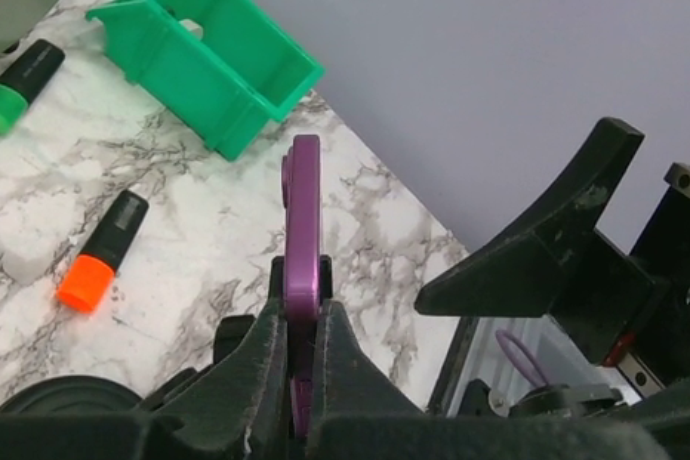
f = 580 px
Q: Which way should the wrist camera pan, right or left, to push the green highlighter at [0, 107] out of the image soonest?
A: Right
Q: Turned upside down by a half turn, would the image show the green highlighter at [0, 107] in its right half?
A: Yes
Q: Suppose the picture is rotated 360 degrees. Which side of the gripper would the orange highlighter at [89, 277] then be on, right or left?
A: Left
Q: To grab the orange highlighter at [89, 277], should the gripper move toward the left or right side of the image?
A: Left
